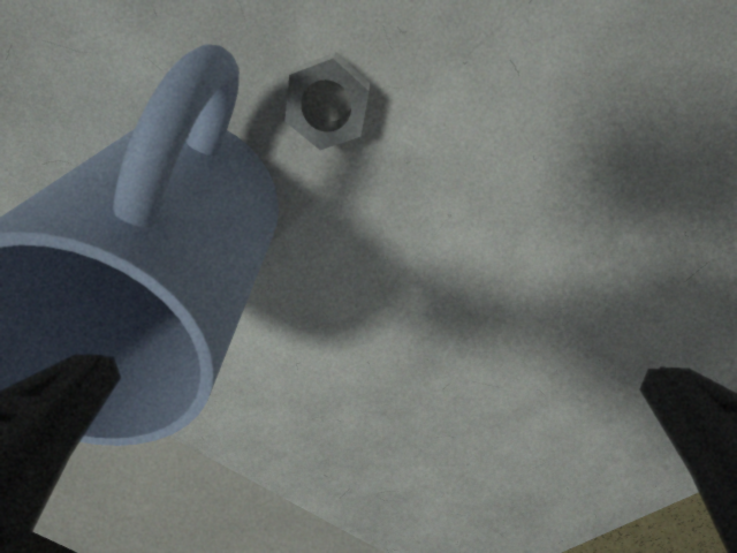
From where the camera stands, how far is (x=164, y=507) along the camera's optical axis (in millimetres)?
306

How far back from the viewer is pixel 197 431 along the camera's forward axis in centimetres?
26.5

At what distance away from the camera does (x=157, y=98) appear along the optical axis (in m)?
0.101

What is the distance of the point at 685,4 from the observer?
0.152 metres

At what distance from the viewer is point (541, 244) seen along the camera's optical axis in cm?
19.9

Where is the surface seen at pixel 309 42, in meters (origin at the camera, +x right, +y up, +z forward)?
(-0.020, 0.077, 0.160)

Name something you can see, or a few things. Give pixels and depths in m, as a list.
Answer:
- mug (160, 252): 0.110 m
- nut (319, 126): 0.166 m

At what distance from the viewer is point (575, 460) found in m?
0.272

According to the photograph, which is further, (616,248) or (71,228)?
(616,248)

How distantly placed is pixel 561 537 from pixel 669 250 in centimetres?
21.4

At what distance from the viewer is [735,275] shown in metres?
0.205

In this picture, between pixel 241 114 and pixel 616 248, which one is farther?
pixel 616 248

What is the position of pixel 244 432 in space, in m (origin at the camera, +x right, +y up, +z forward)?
(-0.068, -0.086, 0.265)

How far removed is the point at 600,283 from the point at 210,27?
0.181 m

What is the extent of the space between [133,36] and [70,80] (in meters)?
0.029

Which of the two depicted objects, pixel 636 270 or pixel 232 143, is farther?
pixel 636 270

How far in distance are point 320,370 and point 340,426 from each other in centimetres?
4.2

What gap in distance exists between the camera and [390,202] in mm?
190
